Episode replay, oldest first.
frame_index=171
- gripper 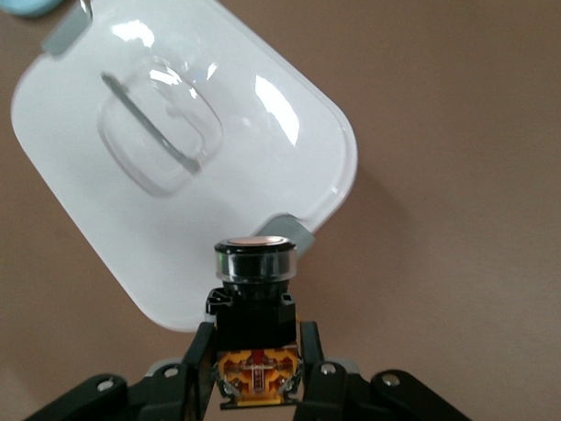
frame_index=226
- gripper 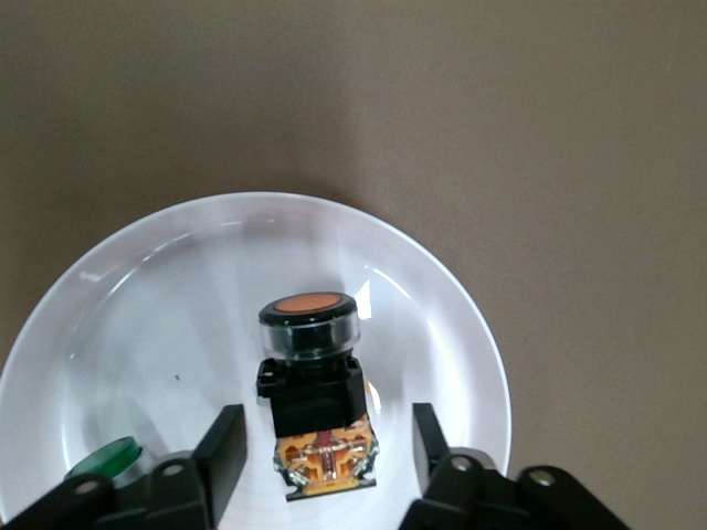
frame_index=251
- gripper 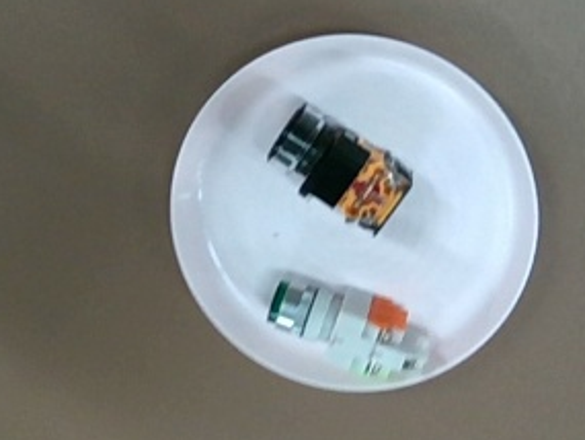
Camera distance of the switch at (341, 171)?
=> 38.1 centimetres.
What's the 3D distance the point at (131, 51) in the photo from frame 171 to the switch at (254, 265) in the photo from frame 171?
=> 29.5 centimetres.
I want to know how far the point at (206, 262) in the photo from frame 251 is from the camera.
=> 43.0 centimetres.
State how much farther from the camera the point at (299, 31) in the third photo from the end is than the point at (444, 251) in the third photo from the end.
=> 7.9 centimetres.
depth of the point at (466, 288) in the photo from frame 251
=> 41.0 centimetres.
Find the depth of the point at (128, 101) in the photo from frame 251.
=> 42.2 centimetres.
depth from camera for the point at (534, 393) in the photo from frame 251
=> 42.5 centimetres.
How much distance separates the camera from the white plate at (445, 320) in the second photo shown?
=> 16.7 centimetres.
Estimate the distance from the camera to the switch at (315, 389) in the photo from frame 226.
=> 14.2 centimetres.
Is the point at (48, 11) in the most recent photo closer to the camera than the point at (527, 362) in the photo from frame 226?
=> No.
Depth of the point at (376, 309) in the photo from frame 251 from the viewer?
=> 41.2 centimetres.
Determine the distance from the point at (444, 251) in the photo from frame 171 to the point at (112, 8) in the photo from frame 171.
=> 42.6 centimetres.
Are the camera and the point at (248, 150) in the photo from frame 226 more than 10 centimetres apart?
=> Yes.
